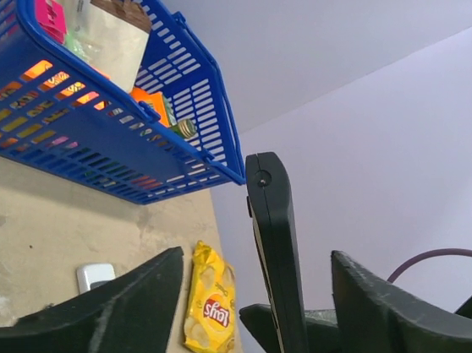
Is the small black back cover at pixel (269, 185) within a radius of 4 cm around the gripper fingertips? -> Nope.
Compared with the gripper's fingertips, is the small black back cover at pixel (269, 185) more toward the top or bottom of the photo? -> Top.
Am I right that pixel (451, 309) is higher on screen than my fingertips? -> Nope.
